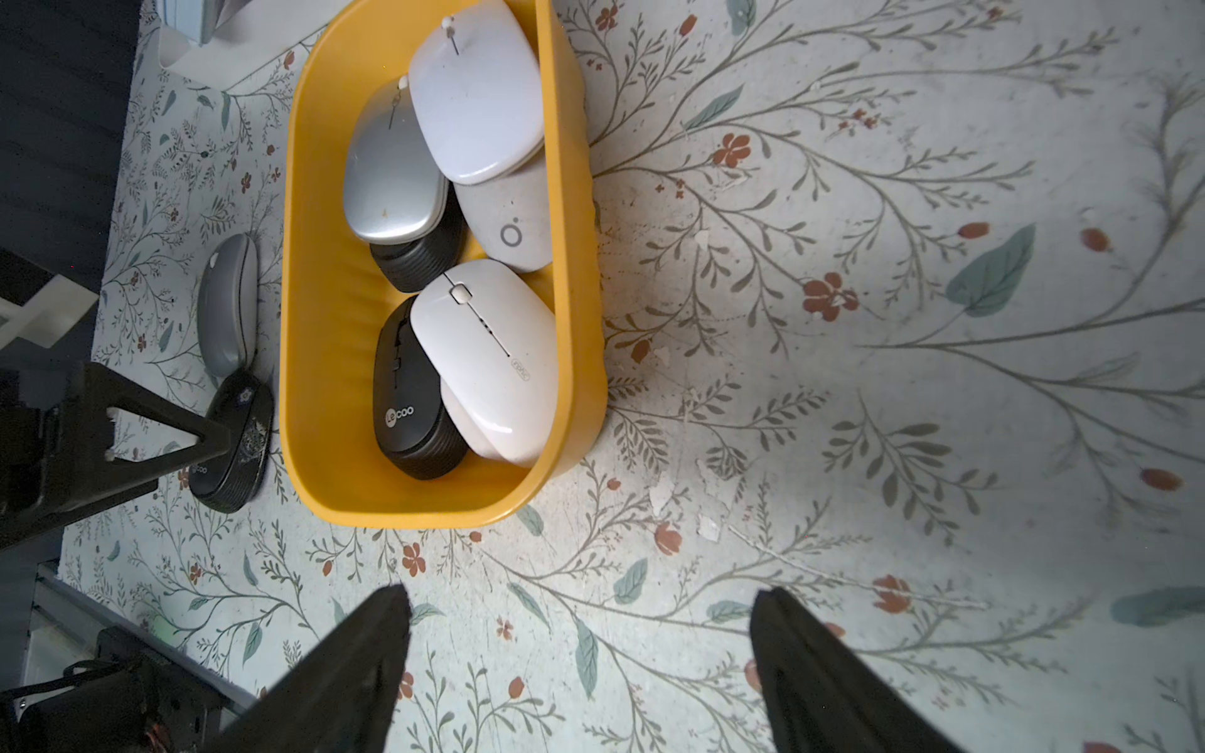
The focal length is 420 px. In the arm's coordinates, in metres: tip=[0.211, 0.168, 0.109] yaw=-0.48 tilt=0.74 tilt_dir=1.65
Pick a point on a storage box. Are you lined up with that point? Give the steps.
Storage box: at (326, 364)
Where the gripper would land if lowered straight down: (688, 526)
Gap right in the image ≈ -0.174 m
Gap up in the image ≈ 0.070 m
Image right, in the arm's axes = (cos(yaw), sin(yaw)) = (cos(-0.48), sin(-0.48)) = (0.887, -0.462)
Image up, in the arm's axes = (-sin(yaw), cos(yaw)) = (0.462, 0.887)
Move = gap right × image right + gap up × image up = -0.174 × (0.887, -0.462) + 0.070 × (0.462, 0.887) = (-0.122, 0.142) m
Target = tip + move = (0.211, 0.168) + (-0.122, 0.142) = (0.089, 0.310) m
Length of the move = √((-0.122)² + 0.142²) = 0.187 m
Lined up (within 0.02 m)? 0.187 ≥ 0.02, so no
